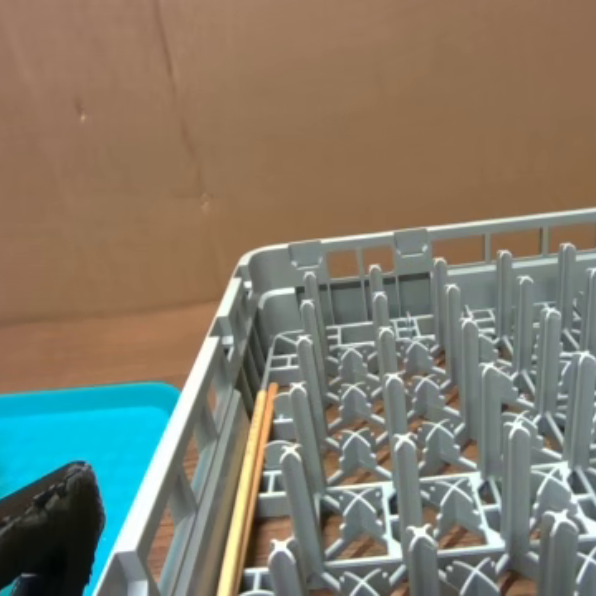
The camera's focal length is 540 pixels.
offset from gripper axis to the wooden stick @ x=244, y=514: left 63 mm / down 165 mm
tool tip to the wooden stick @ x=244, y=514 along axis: 150 mm
